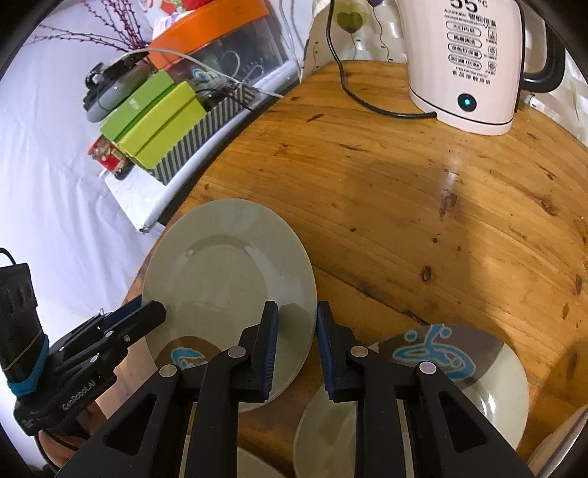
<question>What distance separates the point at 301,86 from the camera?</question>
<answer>Maybe 0.302 m.</answer>
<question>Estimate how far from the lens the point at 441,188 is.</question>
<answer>Around 0.152 m.</answer>
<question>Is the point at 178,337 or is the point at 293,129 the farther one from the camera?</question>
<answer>The point at 293,129 is more distant.</answer>
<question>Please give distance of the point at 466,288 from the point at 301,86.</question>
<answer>Just about 0.363 m.</answer>
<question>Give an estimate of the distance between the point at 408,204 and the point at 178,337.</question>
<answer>approx 0.207 m</answer>
